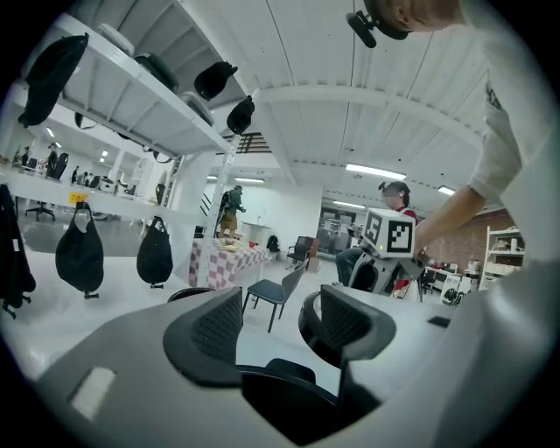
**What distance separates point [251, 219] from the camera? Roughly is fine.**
approximately 15 feet

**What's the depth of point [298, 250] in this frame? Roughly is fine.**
approximately 12 feet

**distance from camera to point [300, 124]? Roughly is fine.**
approximately 7 feet

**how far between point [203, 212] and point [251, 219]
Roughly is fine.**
approximately 5 feet

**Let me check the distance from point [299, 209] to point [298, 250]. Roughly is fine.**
approximately 5 feet

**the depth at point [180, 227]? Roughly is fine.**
approximately 3 feet

